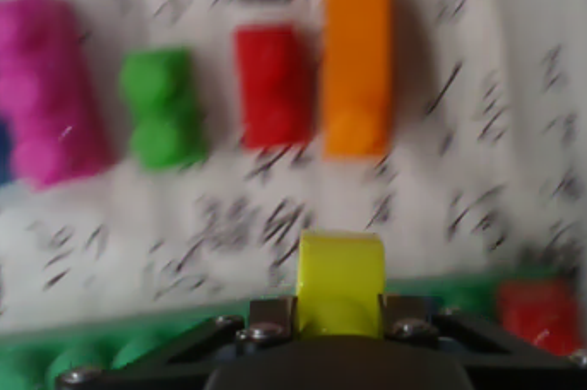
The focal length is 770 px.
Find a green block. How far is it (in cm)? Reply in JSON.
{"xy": [158, 70], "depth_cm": 36.8}
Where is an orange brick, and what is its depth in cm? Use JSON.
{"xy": [355, 96], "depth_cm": 36.7}
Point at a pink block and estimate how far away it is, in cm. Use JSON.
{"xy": [24, 35], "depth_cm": 35.2}
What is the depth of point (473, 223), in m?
0.410
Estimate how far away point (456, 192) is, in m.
0.409
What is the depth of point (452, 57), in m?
0.407
